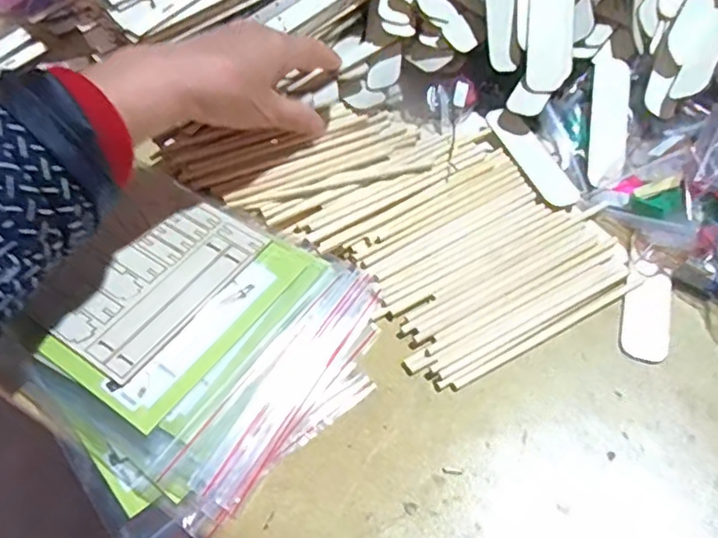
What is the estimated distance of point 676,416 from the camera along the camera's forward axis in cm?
34.9

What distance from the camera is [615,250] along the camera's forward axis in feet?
1.366

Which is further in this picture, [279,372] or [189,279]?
[189,279]

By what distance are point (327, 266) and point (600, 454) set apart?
19.3 centimetres

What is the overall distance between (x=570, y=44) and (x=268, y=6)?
238mm

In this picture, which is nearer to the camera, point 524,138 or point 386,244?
point 386,244

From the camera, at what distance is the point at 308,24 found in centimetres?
50.9

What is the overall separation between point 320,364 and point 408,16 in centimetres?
30.1

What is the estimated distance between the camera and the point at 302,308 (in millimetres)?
372

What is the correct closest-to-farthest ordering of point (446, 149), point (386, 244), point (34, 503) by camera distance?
point (386, 244) → point (446, 149) → point (34, 503)

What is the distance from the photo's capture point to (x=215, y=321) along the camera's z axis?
0.368 meters

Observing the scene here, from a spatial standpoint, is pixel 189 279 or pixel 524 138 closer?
pixel 189 279

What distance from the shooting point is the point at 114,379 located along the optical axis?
0.345m

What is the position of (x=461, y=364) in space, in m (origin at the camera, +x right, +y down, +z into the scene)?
(0.062, 0.058, 0.369)

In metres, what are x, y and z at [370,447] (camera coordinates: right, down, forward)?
(0.007, 0.100, 0.343)

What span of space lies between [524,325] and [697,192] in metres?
0.153

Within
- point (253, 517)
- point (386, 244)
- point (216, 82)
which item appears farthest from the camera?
point (386, 244)

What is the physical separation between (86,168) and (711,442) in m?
0.365

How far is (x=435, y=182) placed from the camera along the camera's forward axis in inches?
17.43

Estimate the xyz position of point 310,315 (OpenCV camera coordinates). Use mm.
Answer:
(-29, 28, 370)

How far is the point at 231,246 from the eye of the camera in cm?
40.1

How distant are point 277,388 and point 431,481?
0.322 ft

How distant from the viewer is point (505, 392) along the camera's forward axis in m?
0.361
